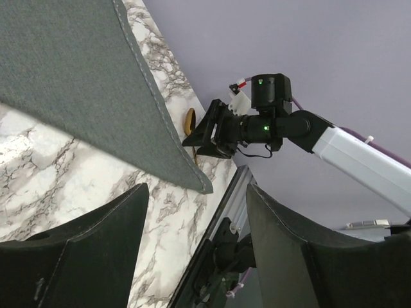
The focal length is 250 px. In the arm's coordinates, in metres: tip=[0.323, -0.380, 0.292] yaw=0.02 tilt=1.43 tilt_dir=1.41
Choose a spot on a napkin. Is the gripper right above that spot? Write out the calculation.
Napkin: pixel (77, 84)
Going straight down, the gripper lands at: (27, 235)
Gap right in the image ≈ 0.002 m
Gap up in the image ≈ 0.233 m
Image right, in the arm's axes = (cos(yaw), sin(yaw)) = (cos(0.02), sin(0.02)) = (1.000, 0.020)
Image up, in the arm's axes = (-sin(yaw), cos(yaw)) = (-0.020, 1.000)
Move = gap right × image right + gap up × image up = 0.002 × (1.000, 0.020) + 0.233 × (-0.020, 1.000) = (-0.003, 0.233) m
Goal = tip + move = (0.323, -0.380) + (-0.003, 0.233) = (0.320, -0.147) m
Length of the move = √((-0.003)² + 0.233²) = 0.233 m
Lined up (within 0.02 m)? 0.233 ≥ 0.02, so no
